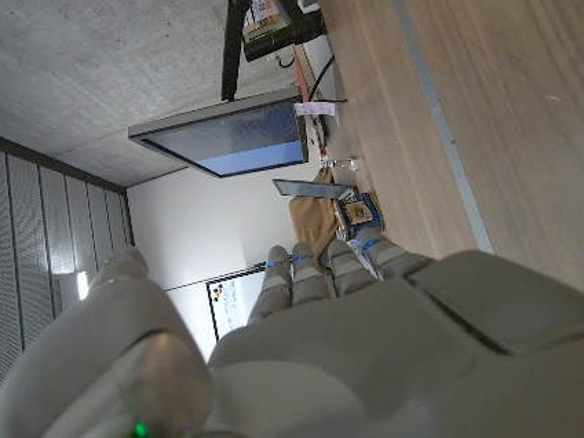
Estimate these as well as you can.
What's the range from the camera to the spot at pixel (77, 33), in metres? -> about 1.043 metres
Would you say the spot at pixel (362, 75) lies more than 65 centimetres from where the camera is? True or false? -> false
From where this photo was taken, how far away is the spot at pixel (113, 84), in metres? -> about 1.330 metres
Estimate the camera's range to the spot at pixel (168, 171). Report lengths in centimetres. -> about 236.5 centimetres
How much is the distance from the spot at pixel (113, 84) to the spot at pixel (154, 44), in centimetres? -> about 30.2 centimetres
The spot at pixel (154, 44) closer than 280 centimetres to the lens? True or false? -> true
